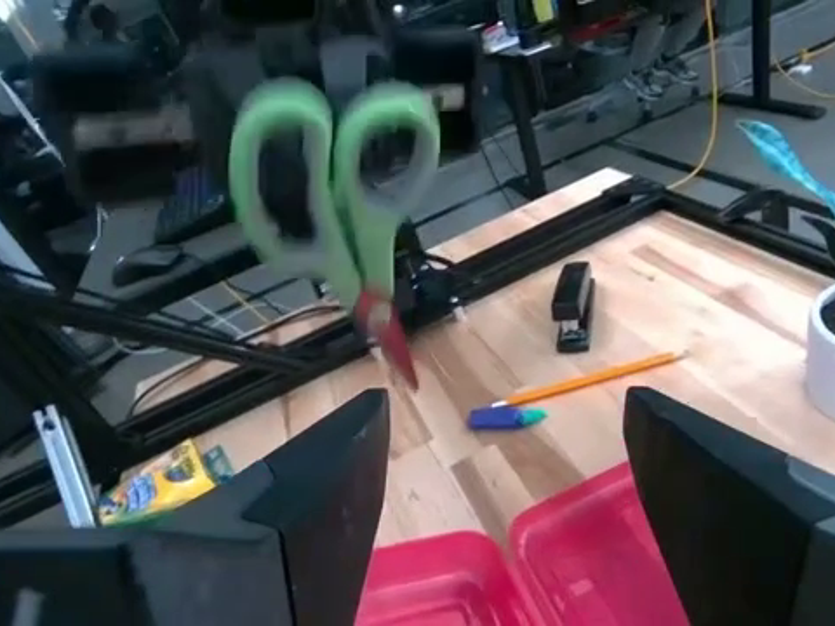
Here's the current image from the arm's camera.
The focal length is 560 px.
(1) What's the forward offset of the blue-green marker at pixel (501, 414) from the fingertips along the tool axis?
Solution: 13.6 in
